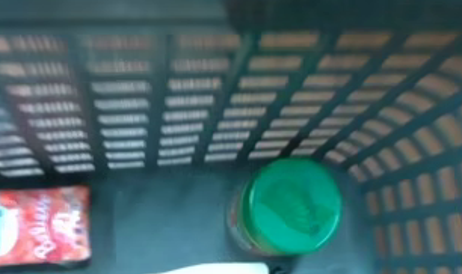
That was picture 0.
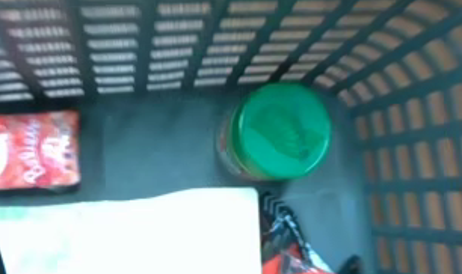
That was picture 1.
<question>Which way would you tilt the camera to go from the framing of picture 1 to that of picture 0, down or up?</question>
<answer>up</answer>
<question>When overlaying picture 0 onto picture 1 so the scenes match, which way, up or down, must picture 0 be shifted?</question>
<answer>up</answer>
